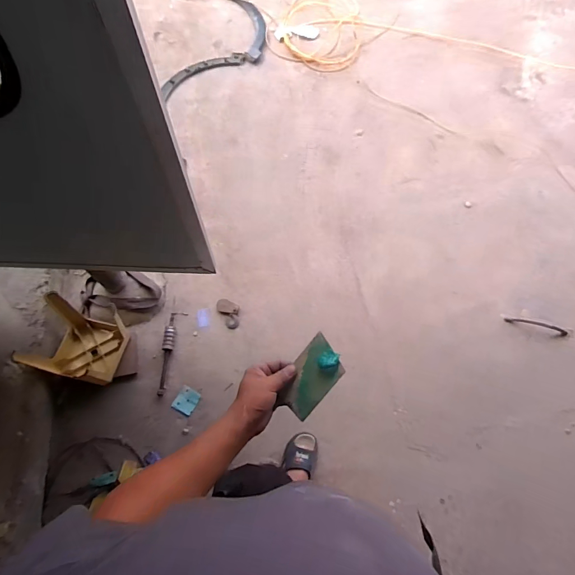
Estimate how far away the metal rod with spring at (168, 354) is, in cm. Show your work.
Edges: (181, 312), (157, 395)
True span ≈ 37.9 cm
Span in the image = √((181 − 157)² + (395 − 312)²) = 86 px
Focal length ≈ 390 px
Depth = focal length × true span ÷ span in the image = 390 × 37.9 ÷ 86 = 171.9 cm
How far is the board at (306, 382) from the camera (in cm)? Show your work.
Edges: (329, 342), (274, 409)
True span ≈ 13.8 cm
Span in the image = √((329 − 274)² + (409 − 342)²) = 87 px
Depth = focal length × true span ÷ span in the image = 390 × 13.8 ÷ 87 = 61.9 cm
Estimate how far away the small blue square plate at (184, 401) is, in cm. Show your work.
Edges: (194, 389), (179, 413)
True span ≈ 11.7 cm
Span in the image = √((194 − 179)² + (413 − 389)²) = 28 px
Depth = focal length × true span ÷ span in the image = 390 × 11.7 ÷ 28 = 163.0 cm
